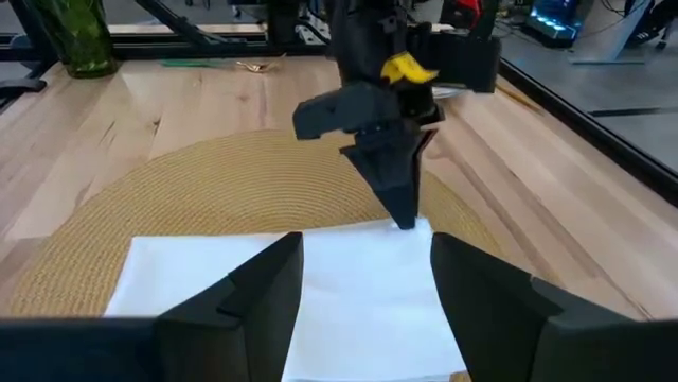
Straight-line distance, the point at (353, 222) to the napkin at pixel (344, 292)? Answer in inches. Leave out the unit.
2.9
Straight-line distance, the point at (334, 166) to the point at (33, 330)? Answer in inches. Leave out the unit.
13.4
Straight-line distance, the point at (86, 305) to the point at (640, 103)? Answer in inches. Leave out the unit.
119.3
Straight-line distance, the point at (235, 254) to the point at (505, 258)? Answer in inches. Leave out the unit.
8.8
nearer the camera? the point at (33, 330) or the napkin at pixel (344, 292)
point at (33, 330)
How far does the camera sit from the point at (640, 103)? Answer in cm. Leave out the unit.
226.1
